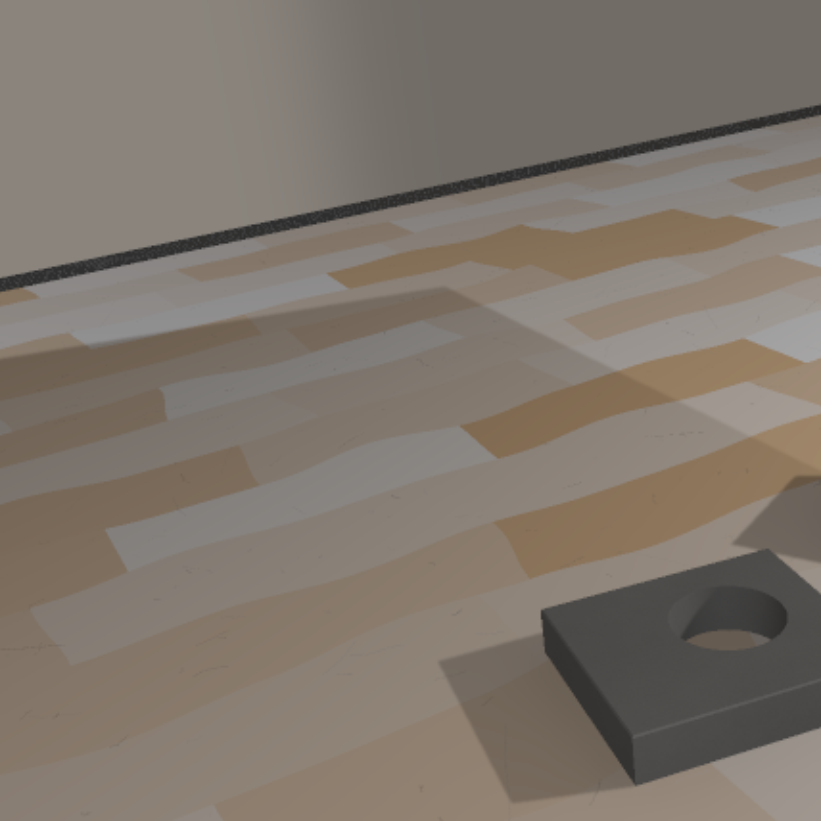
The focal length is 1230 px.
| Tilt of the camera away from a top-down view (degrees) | 68 |
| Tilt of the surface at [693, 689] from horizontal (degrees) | 0 |
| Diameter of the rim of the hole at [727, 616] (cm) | 3.3 |
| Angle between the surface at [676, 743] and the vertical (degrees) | 0 |
